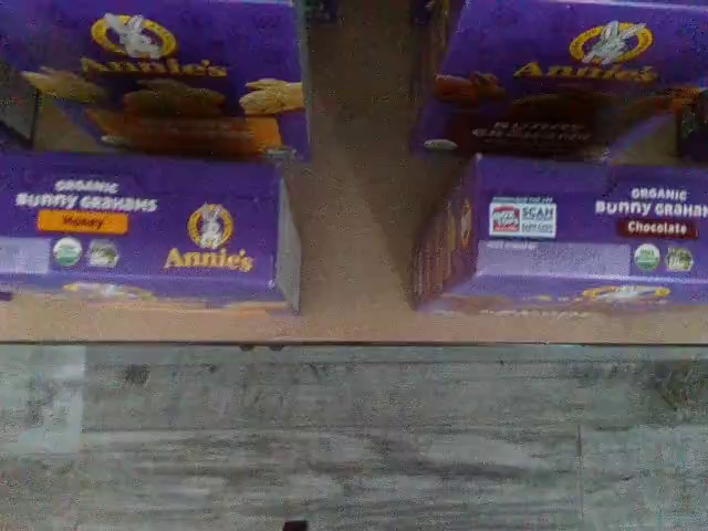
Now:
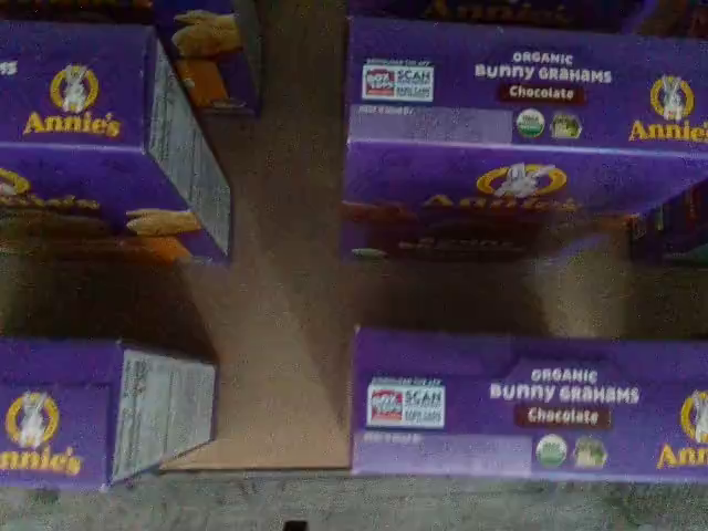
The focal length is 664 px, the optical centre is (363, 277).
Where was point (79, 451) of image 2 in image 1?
[249, 253]
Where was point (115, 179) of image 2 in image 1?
[253, 39]
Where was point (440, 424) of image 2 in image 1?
[552, 234]
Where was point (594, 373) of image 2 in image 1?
[684, 192]
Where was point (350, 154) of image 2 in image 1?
[465, 12]
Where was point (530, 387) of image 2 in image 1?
[630, 204]
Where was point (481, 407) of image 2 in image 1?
[588, 220]
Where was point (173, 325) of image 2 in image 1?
hidden
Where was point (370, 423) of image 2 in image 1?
[492, 233]
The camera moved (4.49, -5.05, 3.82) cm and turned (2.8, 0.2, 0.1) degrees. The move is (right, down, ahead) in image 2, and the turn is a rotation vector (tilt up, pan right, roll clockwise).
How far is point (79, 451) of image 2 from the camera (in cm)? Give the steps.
In image 1: (249, 253)
Lens distortion: small
Without the rotation = (249, 253) rotated by (-2.8, -0.2, -0.1) degrees = (247, 286)
Parallax in x = 247 - 79 = 168 px
Pixels from centre = 247 - 363 = -116 px
Depth = (focal length × move right - pixels from centre × move ahead) / parallax = (664 × 4.49 - (-116) × 3.82) / 168 = (2981.36 - (-443.12)) / 168 = 3424.48 / 168 = 20.4 cm
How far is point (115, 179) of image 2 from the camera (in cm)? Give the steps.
In image 1: (253, 39)
Lens distortion: small
Without the rotation = (253, 39) rotated by (-2.8, -0.2, -0.1) degrees = (252, 75)
Parallax in x = 252 - 115 = 137 px
Pixels from centre = 252 - 363 = -111 px
Depth = (focal length × move right - pixels from centre × move ahead) / parallax = (664 × 4.49 - (-111) × 3.82) / 137 = (2981.36 - (-424.02)) / 137 = 3405.38 / 137 = 24.9 cm
